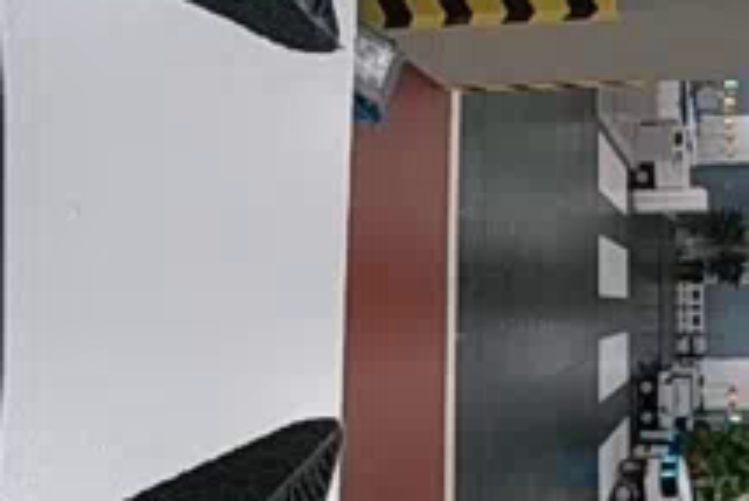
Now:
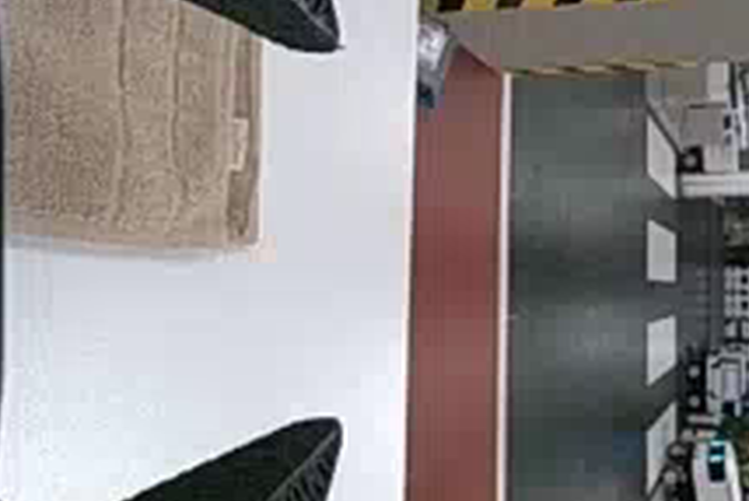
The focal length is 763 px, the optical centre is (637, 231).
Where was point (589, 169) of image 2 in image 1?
[540, 186]
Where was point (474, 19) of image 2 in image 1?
[421, 36]
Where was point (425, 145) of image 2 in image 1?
[371, 161]
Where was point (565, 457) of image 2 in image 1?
[515, 475]
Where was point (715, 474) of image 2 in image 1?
[668, 490]
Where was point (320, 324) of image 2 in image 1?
[251, 346]
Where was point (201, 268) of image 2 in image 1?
[127, 292]
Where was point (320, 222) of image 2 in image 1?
[252, 245]
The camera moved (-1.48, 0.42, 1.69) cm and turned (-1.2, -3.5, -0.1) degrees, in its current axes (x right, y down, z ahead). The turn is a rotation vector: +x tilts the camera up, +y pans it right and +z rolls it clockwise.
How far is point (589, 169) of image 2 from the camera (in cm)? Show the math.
Same point in image 1: (540, 186)
Lens distortion: small
Without the rotation = (540, 186) rotated by (1.2, 3.5, 0.1) degrees = (587, 170)
Parallax in x = 587 - 589 = -2 px, too small to triangulate
Depth by eye: about 472.8 cm
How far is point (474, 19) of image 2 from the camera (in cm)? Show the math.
Same point in image 1: (421, 36)
Lens distortion: small
Without the rotation = (421, 36) rotated by (1.2, 3.5, 0.1) degrees = (470, 22)
Parallax in x = 470 - 474 = -4 px, too small to triangulate
Depth by eye: about 242.3 cm
